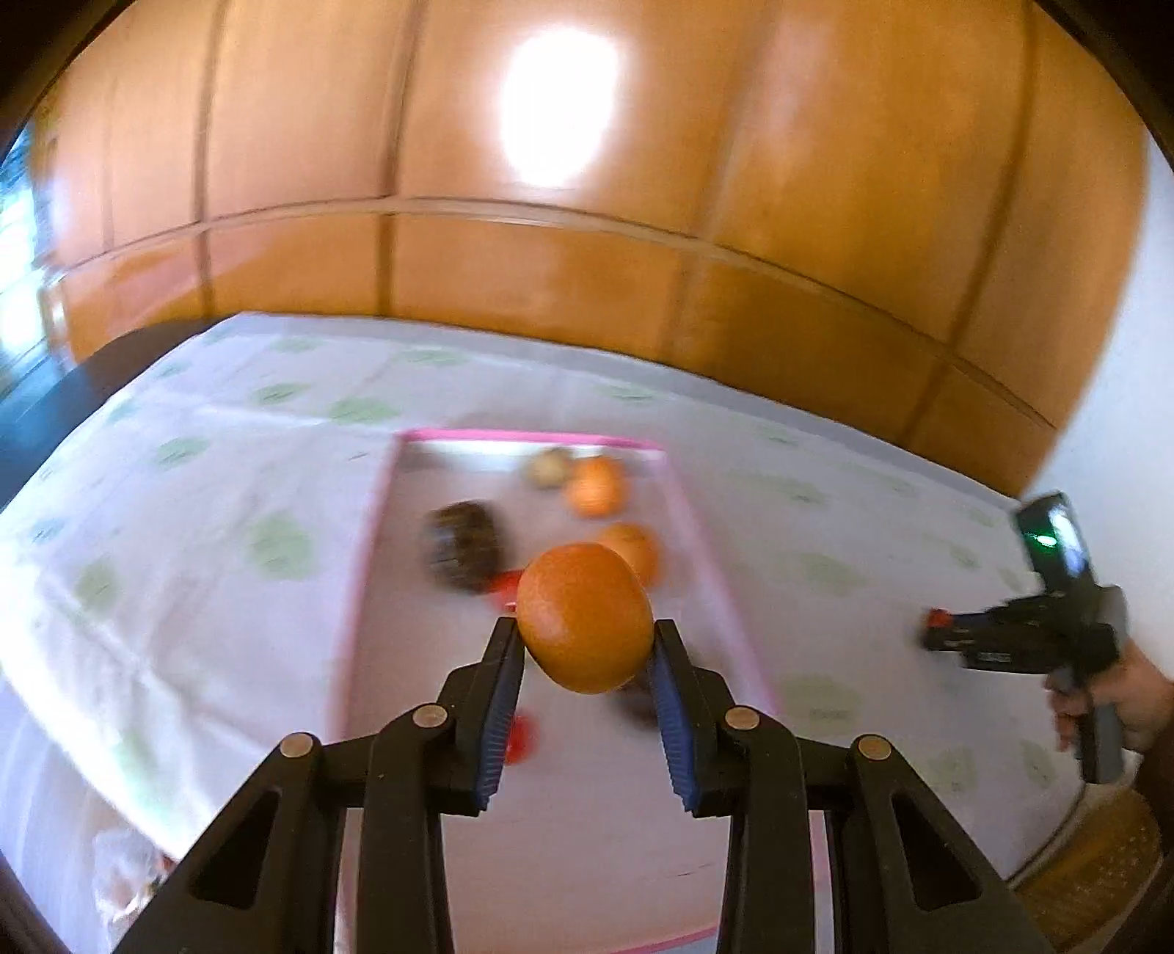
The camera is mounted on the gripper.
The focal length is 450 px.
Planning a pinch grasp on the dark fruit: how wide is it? Just about 1.5 inches.
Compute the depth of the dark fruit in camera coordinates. Estimated at 8.6 inches.
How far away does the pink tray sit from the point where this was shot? The pink tray sits about 11.5 inches away.
